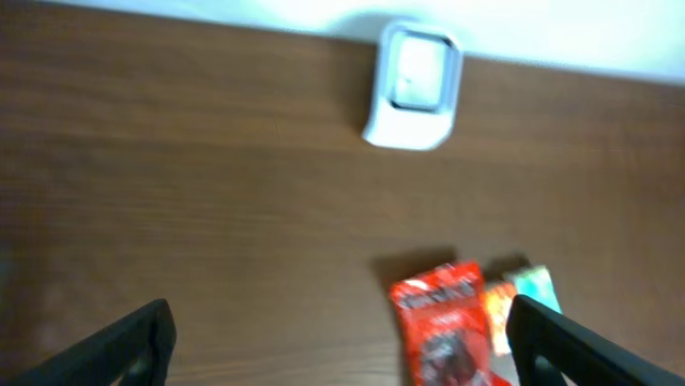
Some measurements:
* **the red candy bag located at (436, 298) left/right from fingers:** right: 10.9 cm
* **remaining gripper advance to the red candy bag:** 24.1 cm
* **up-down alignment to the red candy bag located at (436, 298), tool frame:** down: 21.6 cm
